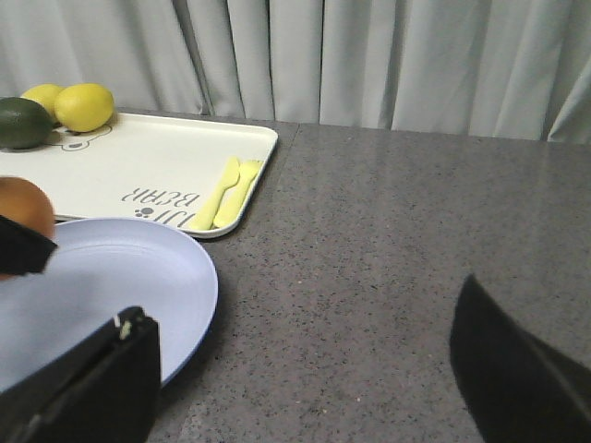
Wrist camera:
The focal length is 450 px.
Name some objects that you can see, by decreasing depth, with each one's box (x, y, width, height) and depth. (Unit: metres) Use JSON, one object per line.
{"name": "yellow lemon", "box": [21, 83, 44, 39], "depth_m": 0.643}
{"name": "yellow lemon", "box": [54, 83, 61, 49], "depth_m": 0.629}
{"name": "green avocado", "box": [0, 97, 53, 53], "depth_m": 0.585}
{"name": "white tray", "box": [0, 113, 278, 125], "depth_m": 0.579}
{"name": "yellow plastic utensil", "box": [213, 161, 49, 67], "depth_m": 0.493}
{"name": "yellow plastic utensil", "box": [189, 156, 51, 75], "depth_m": 0.481}
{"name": "white plate", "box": [0, 218, 218, 173], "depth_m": 0.424}

